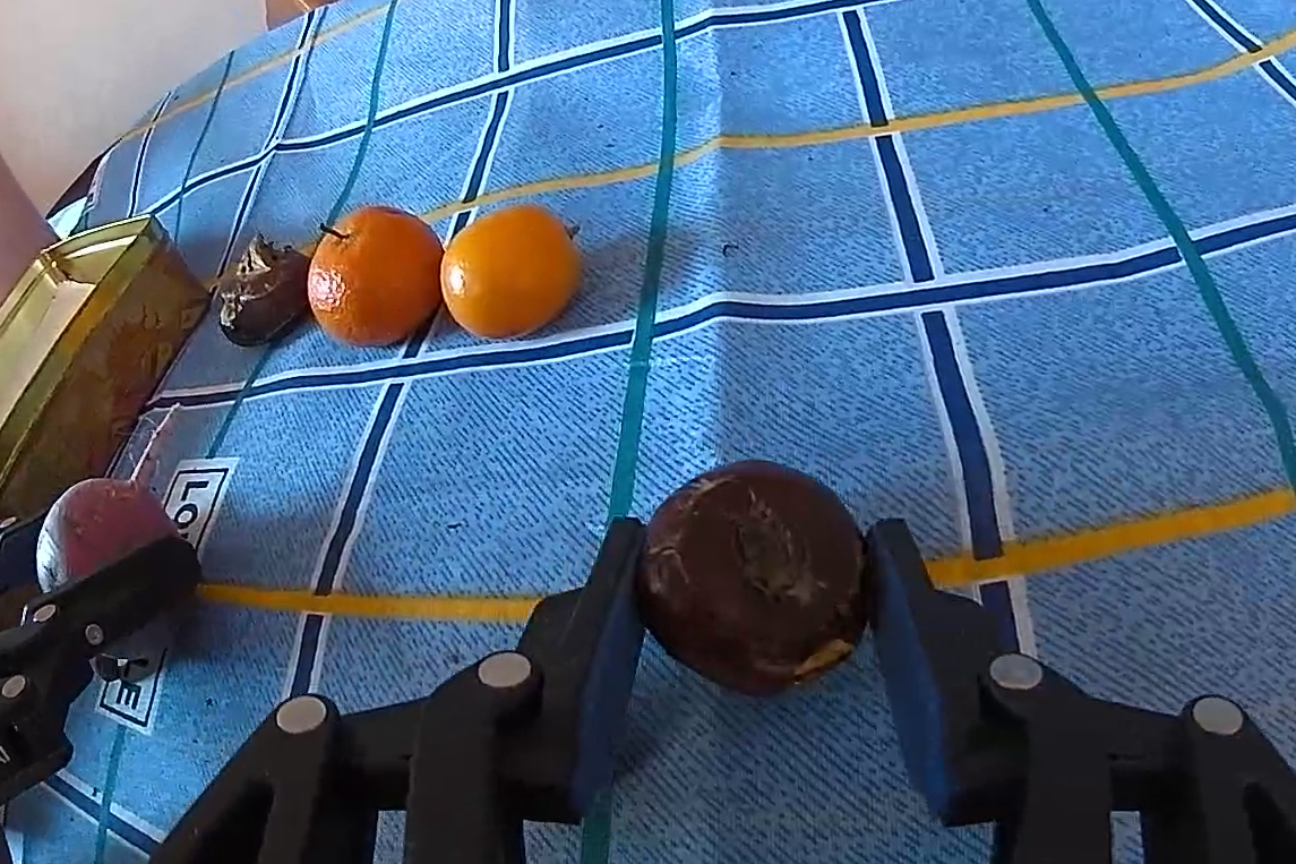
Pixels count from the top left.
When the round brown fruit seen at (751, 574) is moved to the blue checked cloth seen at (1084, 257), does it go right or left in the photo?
Right.

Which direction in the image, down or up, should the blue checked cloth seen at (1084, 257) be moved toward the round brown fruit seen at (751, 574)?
Down.

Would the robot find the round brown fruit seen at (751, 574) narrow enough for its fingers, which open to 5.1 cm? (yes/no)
Yes.

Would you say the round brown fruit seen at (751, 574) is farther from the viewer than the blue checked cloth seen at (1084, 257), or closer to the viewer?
Closer.

